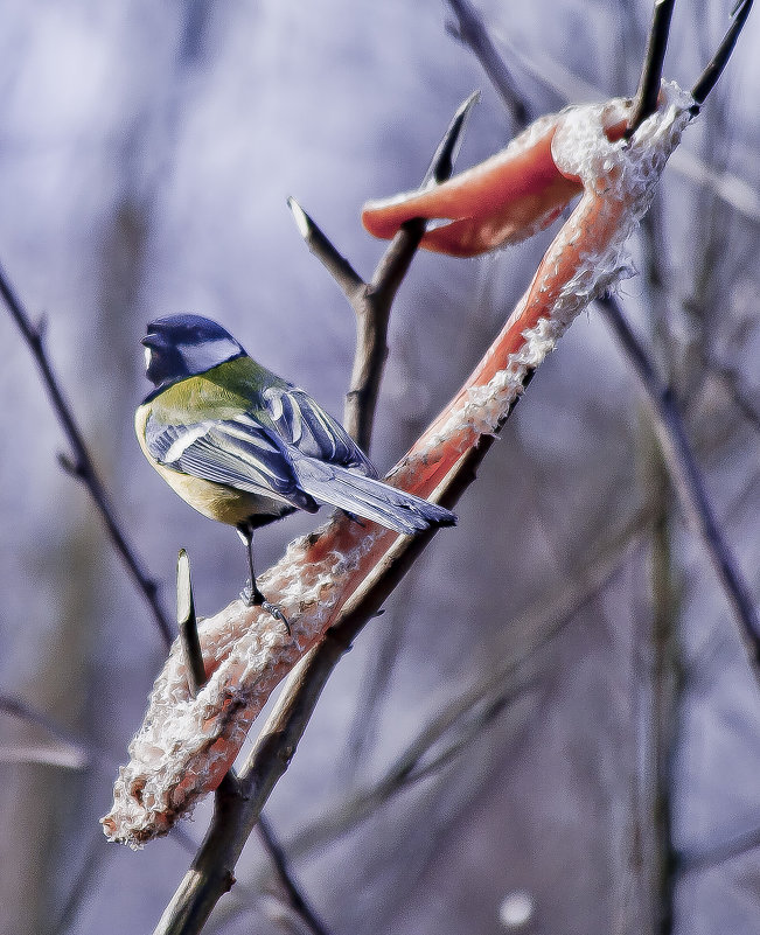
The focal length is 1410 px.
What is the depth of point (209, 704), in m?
0.44
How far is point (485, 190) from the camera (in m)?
0.52
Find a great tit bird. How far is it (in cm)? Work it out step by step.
Pixel: (253, 441)
Edges: (146, 369), (415, 532)
Apparent span = √((415 − 146)² + (532 − 369)²) = 315 px
Real span ≈ 11.5 cm
Distance = focal length × real span ÷ apparent span = 1410 × 11.5 ÷ 315 = 51.5 cm
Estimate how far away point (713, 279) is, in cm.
70.7
